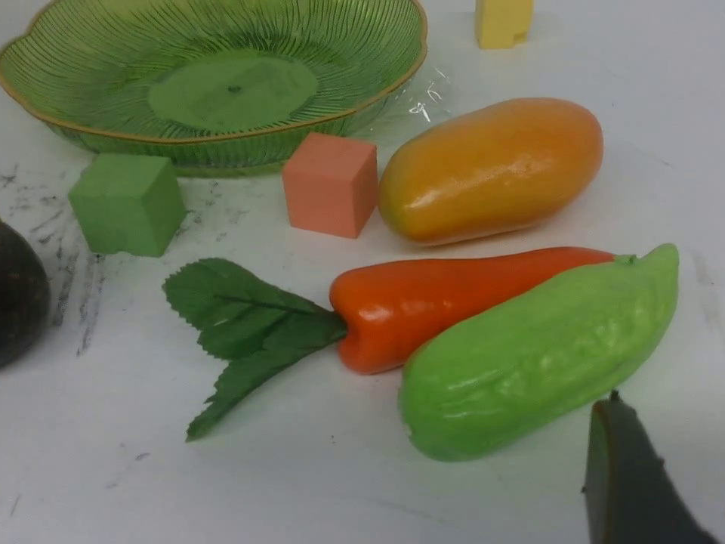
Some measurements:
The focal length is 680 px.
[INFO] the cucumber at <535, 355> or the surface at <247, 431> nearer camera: The cucumber at <535, 355>.
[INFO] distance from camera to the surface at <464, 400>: 21.9 centimetres.
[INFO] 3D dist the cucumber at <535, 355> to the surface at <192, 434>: 12.8 centimetres.
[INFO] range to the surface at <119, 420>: 26.8 centimetres.
